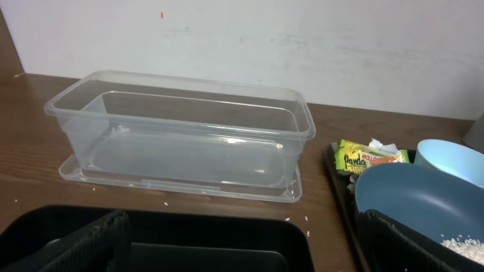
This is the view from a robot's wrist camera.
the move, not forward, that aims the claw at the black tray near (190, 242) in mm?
left by 54, down by 141
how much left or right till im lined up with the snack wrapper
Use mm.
right by 163
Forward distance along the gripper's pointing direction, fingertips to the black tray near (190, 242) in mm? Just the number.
110
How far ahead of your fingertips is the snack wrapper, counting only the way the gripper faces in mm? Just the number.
232
